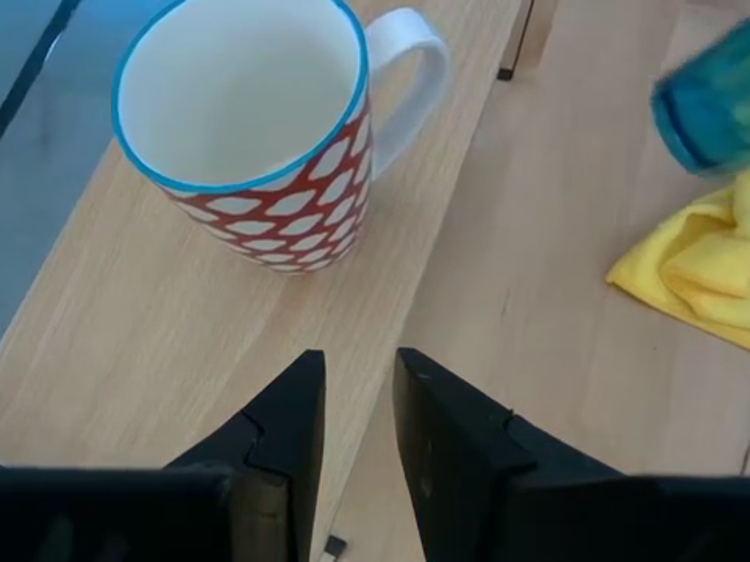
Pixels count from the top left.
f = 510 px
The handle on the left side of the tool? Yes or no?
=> No.
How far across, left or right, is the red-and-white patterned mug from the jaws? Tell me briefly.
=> 3.5 cm left.
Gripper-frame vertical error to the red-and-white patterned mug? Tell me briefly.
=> 6.6 cm up in the tool frame.
